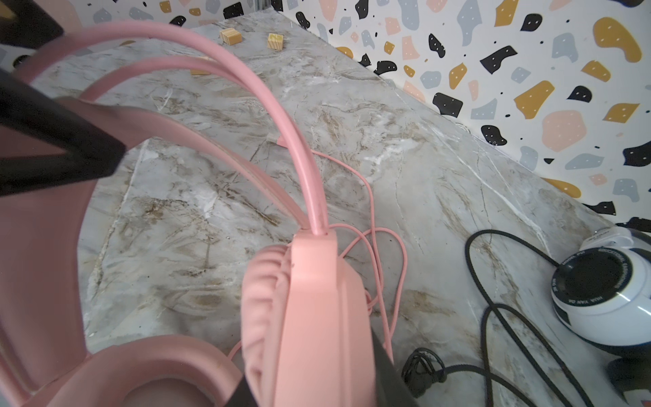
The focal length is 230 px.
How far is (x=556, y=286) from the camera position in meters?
0.250

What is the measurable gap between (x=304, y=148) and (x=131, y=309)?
0.227 m

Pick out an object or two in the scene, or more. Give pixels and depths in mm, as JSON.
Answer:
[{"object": "pink headphones", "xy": [310, 282], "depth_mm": 75}]

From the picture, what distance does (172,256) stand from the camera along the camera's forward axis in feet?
0.760

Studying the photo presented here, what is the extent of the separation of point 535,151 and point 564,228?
0.461 ft

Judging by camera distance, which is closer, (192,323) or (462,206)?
(192,323)

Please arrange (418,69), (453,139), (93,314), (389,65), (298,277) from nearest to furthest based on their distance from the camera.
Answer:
1. (298,277)
2. (93,314)
3. (453,139)
4. (418,69)
5. (389,65)

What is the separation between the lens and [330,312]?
0.226 feet

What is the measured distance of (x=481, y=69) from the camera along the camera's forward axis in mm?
393

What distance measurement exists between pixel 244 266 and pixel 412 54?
47.3 centimetres

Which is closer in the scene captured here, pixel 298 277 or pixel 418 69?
pixel 298 277

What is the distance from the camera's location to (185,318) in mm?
206

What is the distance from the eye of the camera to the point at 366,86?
448 millimetres

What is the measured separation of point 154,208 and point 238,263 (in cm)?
11.5

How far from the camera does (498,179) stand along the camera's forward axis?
0.364 metres

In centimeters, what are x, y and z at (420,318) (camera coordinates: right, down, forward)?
(10.3, 11.3, 23.6)

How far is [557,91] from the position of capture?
1.134 feet

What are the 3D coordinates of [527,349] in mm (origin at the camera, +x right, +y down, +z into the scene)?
(214, 143, 235)
